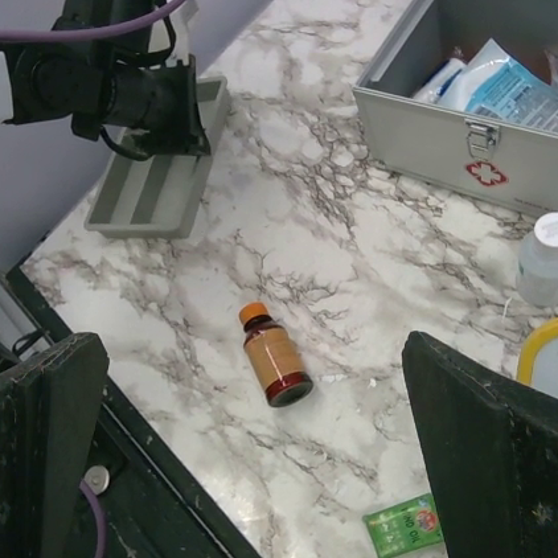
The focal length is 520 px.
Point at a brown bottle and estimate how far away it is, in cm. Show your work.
Position in the image: (271, 351)
Opposite edges: (248, 306), (294, 401)
Size in pixels = √((294 − 248)² + (401 − 306)²) = 106 px
Physical size ≈ 10.2 cm
Distance from the camera = focal length × physical size ÷ size in pixels = 520 × 10.2 ÷ 106 = 50.0 cm
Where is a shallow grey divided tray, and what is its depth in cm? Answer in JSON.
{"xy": [148, 199], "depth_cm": 65.5}
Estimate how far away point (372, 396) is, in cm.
46.6
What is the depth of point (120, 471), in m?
0.521
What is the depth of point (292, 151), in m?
0.627
